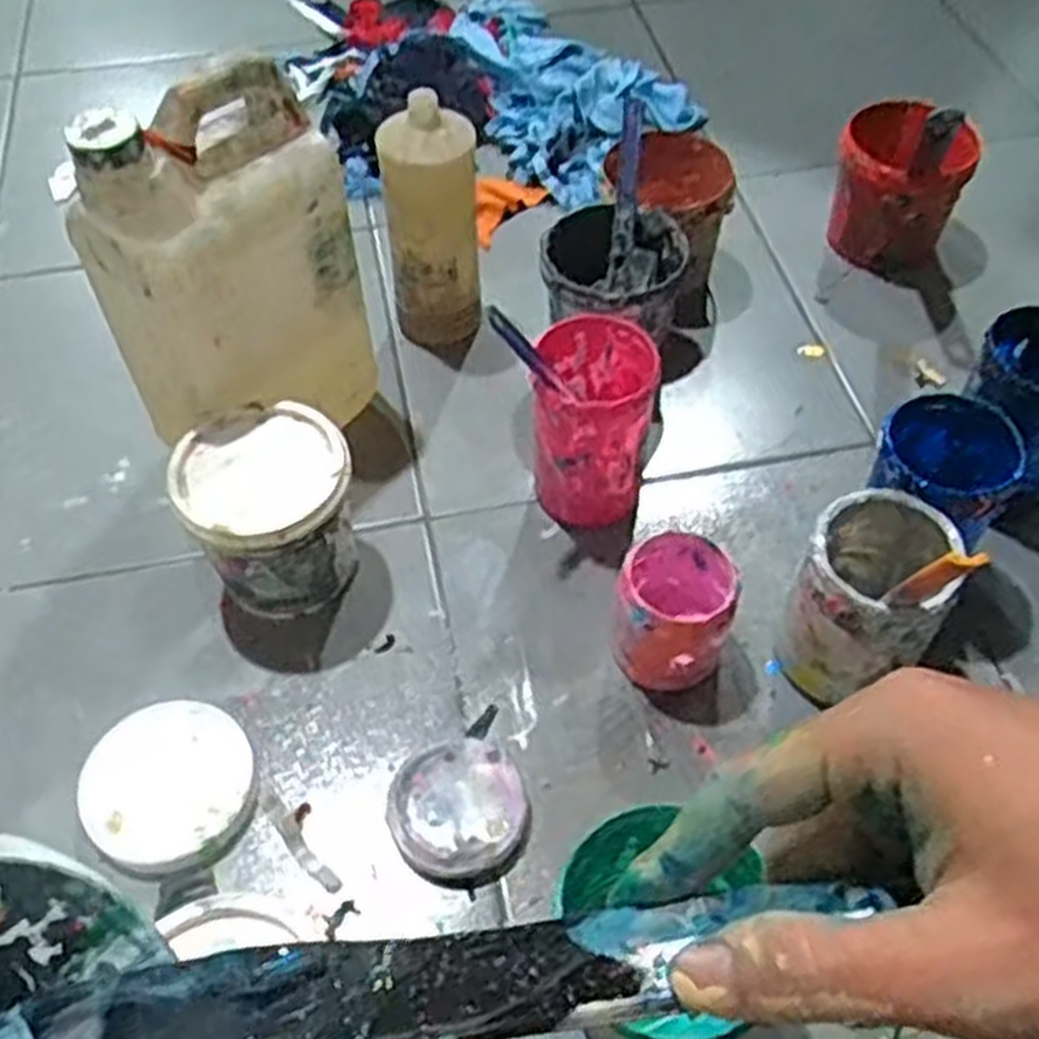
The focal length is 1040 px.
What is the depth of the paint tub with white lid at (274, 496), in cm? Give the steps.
Edge pixels: (277, 402), (275, 619)
True span ≈ 16.7 cm
Span in pixels = sqrt((277 - 275)^2 + (619 - 402)^2) = 217 px
Depth = focal length * true span / span in pixels = 1040 * 16.7 / 217 = 80.0 cm
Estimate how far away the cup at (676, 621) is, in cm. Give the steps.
Edge pixels: (676, 531), (676, 692)
True span ≈ 11.9 cm
Span in pixels = 692 - 531 = 161 px
Depth = focal length * true span / span in pixels = 1040 * 11.9 / 161 = 76.9 cm
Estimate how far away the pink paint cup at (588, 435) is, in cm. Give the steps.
Edge pixels: (595, 314), (595, 529)
True span ≈ 17.3 cm
Span in pixels = 529 - 314 = 215 px
Depth = focal length * true span / span in pixels = 1040 * 17.3 / 215 = 83.7 cm
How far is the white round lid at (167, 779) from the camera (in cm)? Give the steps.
Edge pixels: (76, 789), (258, 789)
True span ≈ 12.7 cm
Span in pixels = 258 - 76 = 182 px
Depth = focal length * true span / span in pixels = 1040 * 12.7 / 182 = 72.6 cm
